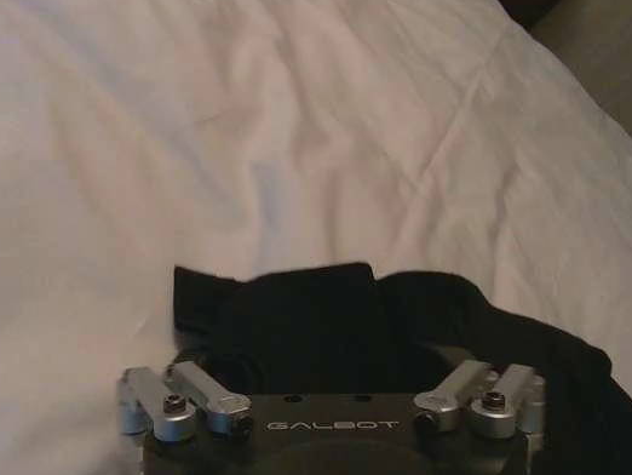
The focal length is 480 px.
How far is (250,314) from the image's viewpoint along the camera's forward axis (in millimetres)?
215

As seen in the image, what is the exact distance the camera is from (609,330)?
473 mm

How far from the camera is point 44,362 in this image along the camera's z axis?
0.532 ft

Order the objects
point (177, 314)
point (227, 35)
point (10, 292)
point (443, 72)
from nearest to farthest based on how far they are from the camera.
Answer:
point (10, 292), point (177, 314), point (227, 35), point (443, 72)

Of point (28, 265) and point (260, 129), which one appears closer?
point (28, 265)

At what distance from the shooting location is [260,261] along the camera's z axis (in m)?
0.24

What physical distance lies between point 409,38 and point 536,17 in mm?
2405

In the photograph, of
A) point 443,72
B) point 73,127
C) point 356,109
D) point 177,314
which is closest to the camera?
point 177,314

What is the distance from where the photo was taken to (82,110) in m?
0.24

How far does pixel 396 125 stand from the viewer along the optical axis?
0.43 metres

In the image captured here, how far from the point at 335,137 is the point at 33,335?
9.69 inches

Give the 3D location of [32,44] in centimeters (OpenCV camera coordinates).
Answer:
(-14.8, -10.1, 24.1)

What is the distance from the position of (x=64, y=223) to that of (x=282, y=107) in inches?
7.19

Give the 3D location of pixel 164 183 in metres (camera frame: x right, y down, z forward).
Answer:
(-0.079, -0.028, 0.244)

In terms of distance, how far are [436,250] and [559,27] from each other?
3.29m

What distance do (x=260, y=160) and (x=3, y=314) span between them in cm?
16.7

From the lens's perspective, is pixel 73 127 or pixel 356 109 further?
pixel 356 109

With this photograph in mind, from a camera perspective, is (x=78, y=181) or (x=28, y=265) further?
(x=78, y=181)

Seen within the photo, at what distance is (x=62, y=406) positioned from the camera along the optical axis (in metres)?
0.16

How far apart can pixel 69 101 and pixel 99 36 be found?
0.06 m

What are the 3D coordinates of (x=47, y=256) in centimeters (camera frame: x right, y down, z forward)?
(-10.7, 0.8, 18.5)

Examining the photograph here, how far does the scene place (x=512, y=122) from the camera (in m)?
0.66

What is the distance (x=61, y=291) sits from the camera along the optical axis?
0.18m
